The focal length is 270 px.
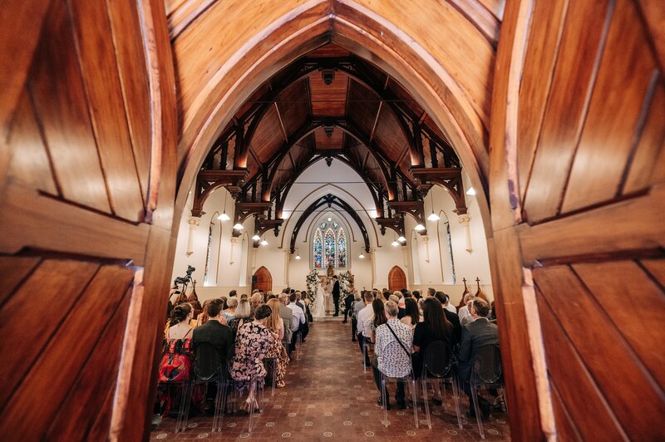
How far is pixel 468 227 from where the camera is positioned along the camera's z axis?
6.54 m

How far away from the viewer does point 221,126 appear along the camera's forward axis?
1.39 meters

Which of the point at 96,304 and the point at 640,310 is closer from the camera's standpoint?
the point at 640,310

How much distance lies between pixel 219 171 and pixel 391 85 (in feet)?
15.6

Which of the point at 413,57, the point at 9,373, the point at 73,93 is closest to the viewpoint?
the point at 9,373

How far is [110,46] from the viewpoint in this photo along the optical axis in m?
0.78

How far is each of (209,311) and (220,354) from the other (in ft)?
1.49

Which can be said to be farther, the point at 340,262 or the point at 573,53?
the point at 340,262

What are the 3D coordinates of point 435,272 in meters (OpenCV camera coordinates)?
(3.49, 1.72, 9.05)

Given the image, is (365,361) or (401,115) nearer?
(365,361)

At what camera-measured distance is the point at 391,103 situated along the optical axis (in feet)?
22.6

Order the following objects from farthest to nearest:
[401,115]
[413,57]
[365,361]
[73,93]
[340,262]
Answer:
[340,262] > [401,115] > [365,361] > [413,57] > [73,93]

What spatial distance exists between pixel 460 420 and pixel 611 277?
9.34 ft

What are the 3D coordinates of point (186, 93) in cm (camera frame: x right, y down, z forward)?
(-63, -55, 117)

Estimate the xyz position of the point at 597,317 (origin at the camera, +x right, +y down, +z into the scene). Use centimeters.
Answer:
(63, 23, 64)

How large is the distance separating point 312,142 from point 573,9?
12071mm

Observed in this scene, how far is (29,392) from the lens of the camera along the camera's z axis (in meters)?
0.56

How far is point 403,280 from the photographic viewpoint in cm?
1396

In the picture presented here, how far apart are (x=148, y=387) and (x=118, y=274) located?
17.4 inches

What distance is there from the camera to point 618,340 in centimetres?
59

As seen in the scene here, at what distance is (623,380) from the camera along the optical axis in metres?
0.58

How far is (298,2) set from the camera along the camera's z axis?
52.4 inches

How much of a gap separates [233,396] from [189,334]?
3.65 feet
